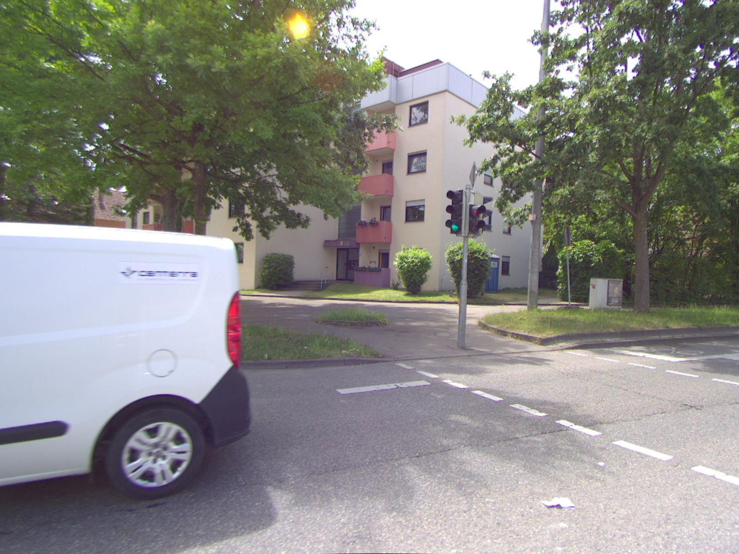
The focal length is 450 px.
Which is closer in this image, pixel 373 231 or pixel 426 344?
pixel 426 344

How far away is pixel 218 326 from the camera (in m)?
3.27

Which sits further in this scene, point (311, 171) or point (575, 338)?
point (575, 338)

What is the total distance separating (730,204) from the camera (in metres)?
20.3

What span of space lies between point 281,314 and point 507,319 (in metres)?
9.58

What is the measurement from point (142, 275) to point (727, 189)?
24226 millimetres

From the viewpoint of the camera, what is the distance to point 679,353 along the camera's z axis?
9.17 meters

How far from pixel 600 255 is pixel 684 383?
15513 mm

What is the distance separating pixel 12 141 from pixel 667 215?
26593 millimetres

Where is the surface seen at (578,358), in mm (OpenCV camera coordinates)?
(3937, 1482, 8453)

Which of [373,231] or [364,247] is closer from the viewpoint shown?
[373,231]

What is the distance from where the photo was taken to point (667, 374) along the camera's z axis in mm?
7303

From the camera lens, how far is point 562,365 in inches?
309

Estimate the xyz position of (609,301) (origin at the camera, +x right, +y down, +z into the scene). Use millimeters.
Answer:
(8852, 854, 16572)

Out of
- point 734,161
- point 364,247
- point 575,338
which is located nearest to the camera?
point 575,338

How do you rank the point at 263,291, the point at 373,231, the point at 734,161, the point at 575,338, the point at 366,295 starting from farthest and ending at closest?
the point at 373,231 → the point at 366,295 → the point at 734,161 → the point at 575,338 → the point at 263,291

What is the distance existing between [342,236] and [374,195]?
342 cm

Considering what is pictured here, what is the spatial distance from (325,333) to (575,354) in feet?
22.7

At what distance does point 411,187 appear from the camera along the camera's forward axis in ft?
86.6

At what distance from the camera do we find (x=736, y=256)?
72.9ft

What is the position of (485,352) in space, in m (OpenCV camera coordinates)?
(2.29, 1.44, 8.89)

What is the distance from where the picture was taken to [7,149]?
7.24 meters

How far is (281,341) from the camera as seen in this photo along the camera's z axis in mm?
3462
